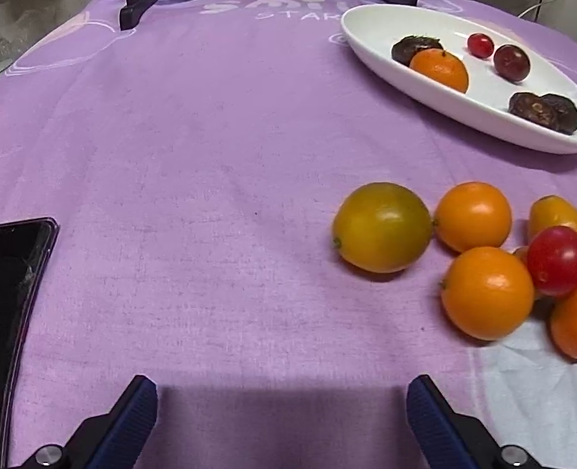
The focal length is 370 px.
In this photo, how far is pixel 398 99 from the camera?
0.25 metres

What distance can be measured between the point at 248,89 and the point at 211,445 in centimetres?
21.8

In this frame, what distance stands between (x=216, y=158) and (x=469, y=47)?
1.033 feet

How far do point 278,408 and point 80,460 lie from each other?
0.234 ft

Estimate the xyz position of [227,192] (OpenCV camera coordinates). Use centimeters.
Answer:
(-3.0, -2.1, 17.8)

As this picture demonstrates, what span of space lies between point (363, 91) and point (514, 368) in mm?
204

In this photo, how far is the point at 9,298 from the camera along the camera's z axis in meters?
0.13

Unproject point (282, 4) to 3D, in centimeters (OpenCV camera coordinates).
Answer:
(-0.6, -27.4, 37.3)

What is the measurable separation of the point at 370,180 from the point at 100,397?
0.16m

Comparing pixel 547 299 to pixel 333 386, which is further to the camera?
pixel 547 299

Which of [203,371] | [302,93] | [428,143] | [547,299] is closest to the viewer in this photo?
[203,371]

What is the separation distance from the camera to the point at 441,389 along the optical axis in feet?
0.40

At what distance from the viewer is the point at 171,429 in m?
0.11

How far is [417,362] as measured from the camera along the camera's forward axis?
0.425 feet

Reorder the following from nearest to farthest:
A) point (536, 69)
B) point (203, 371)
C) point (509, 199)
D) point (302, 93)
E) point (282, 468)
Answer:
point (282, 468) < point (203, 371) < point (509, 199) < point (302, 93) < point (536, 69)

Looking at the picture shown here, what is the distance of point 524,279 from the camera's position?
12.0 cm

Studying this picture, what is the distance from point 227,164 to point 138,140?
62mm

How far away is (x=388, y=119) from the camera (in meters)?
0.23

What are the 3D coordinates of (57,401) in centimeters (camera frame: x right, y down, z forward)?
(-9.0, 6.2, 11.1)

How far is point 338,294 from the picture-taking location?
0.15 meters

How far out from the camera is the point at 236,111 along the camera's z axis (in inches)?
8.78

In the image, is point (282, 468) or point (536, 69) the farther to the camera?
point (536, 69)

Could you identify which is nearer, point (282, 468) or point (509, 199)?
point (282, 468)
